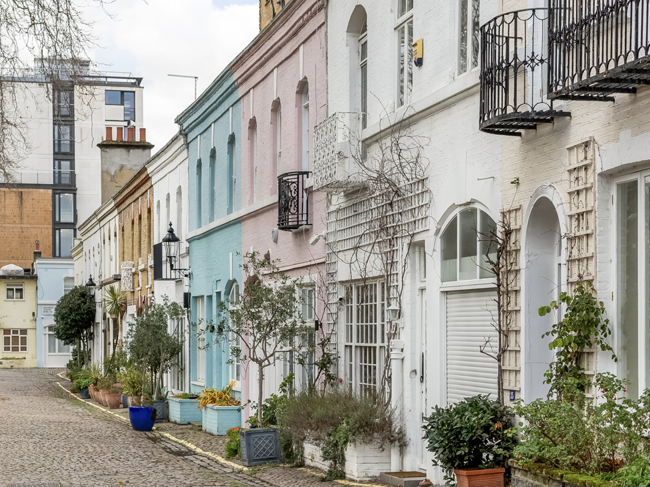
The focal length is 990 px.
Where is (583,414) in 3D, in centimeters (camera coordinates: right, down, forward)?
(207, 137, 793)

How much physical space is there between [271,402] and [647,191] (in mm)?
8826

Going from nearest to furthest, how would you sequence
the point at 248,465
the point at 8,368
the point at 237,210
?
the point at 248,465
the point at 237,210
the point at 8,368

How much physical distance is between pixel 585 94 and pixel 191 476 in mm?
7573

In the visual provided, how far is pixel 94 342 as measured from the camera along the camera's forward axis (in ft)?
142

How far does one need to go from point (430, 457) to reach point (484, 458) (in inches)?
73.0

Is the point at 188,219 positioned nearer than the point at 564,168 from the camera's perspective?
No

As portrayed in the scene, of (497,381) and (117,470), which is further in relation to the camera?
(117,470)

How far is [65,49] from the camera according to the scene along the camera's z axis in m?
10.6

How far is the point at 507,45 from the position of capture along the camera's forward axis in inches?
346

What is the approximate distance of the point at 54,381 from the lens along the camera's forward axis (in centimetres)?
4298

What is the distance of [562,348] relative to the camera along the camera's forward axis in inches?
333

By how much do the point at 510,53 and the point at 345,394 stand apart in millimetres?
5082

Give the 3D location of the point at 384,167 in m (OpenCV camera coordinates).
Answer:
(0.76, -0.95, 12.47)

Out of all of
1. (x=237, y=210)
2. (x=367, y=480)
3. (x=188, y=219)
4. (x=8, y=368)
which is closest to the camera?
(x=367, y=480)

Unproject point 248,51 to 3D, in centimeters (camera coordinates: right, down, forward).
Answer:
(-141, -354, 1823)

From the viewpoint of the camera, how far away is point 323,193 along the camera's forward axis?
48.4ft

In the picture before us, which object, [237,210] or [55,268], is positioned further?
[55,268]

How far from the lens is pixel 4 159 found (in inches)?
553

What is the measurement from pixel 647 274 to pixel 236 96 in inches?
515

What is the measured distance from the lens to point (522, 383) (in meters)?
9.08

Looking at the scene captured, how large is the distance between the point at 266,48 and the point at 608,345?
11.0 m

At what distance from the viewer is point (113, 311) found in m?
34.2
